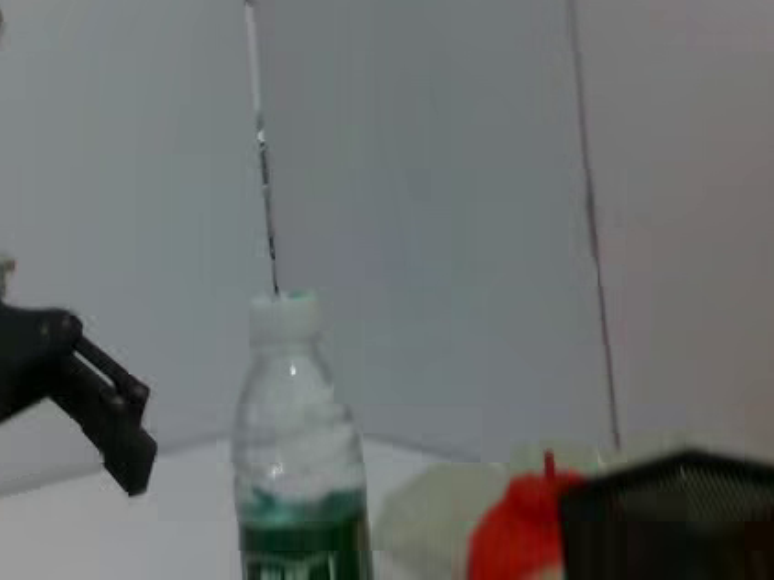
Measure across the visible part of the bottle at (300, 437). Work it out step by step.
True span ≈ 5.7 cm
Endpoints: (232, 442), (358, 434)
Apparent span = sqrt((358 - 232)^2 + (442 - 434)^2) = 126 px
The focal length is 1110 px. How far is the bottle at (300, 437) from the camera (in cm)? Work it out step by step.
Depth = focal length * true span / apparent span = 1110 * 5.7 / 126 = 50.2 cm
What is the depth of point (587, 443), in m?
0.75
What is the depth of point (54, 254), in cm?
96.3
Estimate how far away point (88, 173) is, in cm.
98.5
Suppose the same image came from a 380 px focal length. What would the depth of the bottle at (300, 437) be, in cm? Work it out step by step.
Depth = focal length * true span / apparent span = 380 * 5.7 / 126 = 17.2 cm
